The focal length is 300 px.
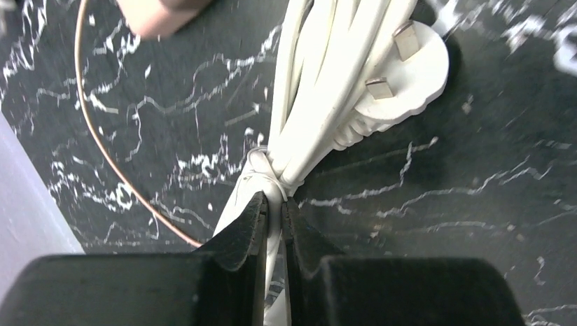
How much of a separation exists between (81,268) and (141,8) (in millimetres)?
152

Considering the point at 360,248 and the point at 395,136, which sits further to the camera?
the point at 360,248

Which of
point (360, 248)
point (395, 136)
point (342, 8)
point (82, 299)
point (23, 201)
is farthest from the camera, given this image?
point (23, 201)

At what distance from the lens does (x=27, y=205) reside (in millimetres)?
380

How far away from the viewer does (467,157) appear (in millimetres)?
125

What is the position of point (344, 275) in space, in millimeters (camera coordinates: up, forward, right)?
(-13, 35, 6)

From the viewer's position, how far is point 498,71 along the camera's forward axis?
4.31 inches

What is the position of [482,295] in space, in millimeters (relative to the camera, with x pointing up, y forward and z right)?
(-14, 31, 20)

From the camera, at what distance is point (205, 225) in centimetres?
23.3

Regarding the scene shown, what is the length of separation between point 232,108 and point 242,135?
1.7 cm

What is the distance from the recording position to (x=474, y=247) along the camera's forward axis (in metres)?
0.138

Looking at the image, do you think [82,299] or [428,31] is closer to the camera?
[82,299]

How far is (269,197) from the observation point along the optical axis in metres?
0.134

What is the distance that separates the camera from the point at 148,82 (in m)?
0.202

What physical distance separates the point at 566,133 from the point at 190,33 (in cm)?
17.6

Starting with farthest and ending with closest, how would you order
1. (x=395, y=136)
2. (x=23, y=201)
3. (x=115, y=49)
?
(x=23, y=201) → (x=115, y=49) → (x=395, y=136)

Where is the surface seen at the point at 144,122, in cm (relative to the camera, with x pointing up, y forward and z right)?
(3.0, 22.1, -10.7)

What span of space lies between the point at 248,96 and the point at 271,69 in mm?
22

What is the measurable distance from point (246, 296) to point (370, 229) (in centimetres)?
10.6

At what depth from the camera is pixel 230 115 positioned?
0.178 metres

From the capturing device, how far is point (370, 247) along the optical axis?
16.5 cm

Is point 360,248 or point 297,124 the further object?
point 360,248

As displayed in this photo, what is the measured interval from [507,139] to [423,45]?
0.050 meters
